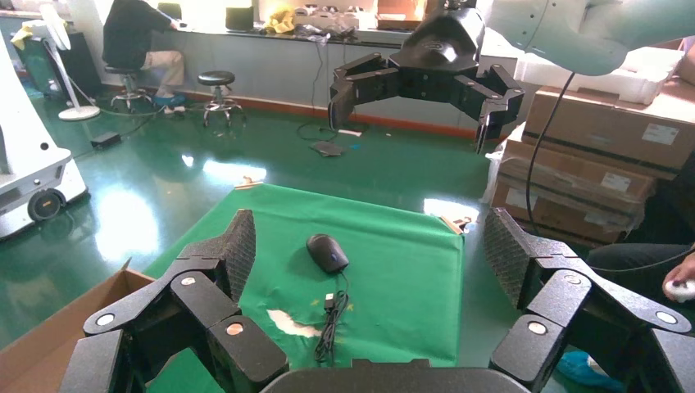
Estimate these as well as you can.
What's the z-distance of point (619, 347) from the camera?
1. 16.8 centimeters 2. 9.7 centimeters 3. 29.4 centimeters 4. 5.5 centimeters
2. 9.7 centimeters

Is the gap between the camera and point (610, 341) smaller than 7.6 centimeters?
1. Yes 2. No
2. No

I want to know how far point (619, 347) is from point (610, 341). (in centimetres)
0.2 centimeters

